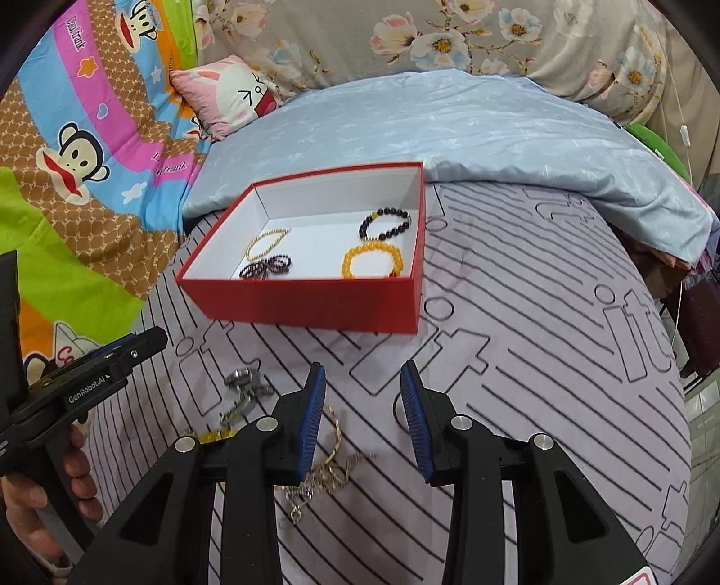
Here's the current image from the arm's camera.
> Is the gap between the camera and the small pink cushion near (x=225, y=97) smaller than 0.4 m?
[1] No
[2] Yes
[1]
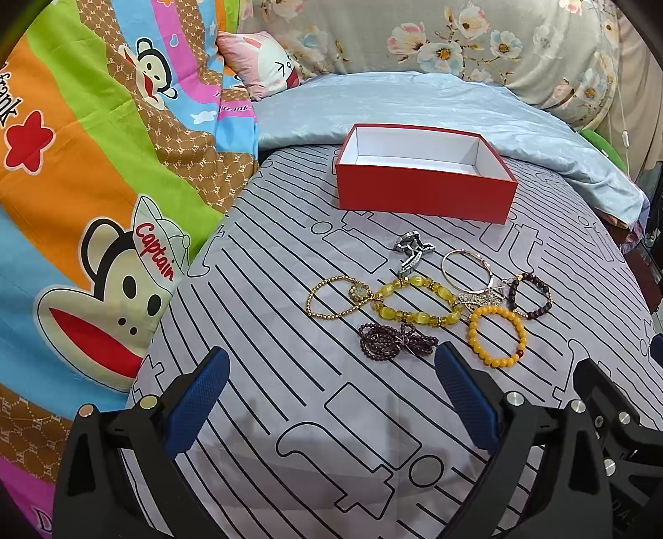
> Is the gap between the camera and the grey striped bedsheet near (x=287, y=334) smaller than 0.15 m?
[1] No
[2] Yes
[1]
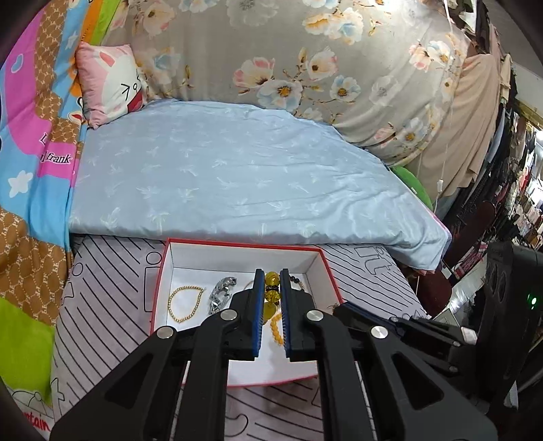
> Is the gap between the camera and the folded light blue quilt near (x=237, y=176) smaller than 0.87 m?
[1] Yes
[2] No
[1]
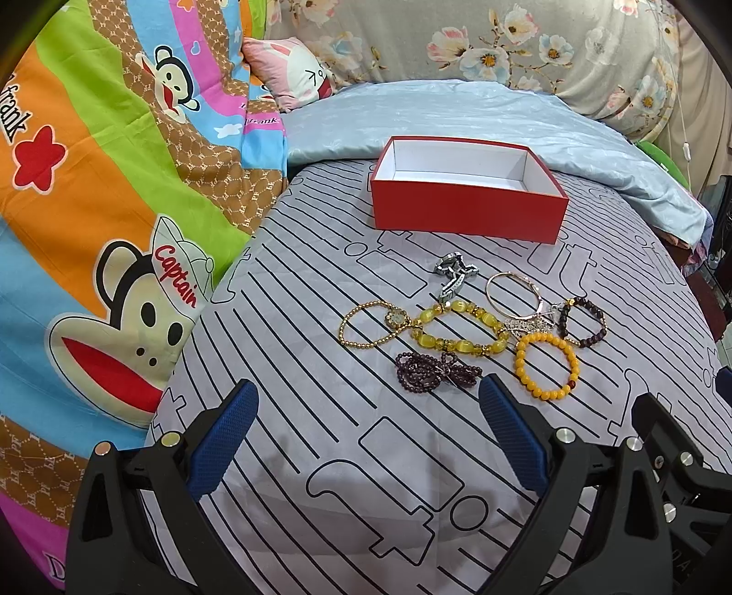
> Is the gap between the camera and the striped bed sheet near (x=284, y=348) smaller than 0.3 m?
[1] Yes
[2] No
[1]
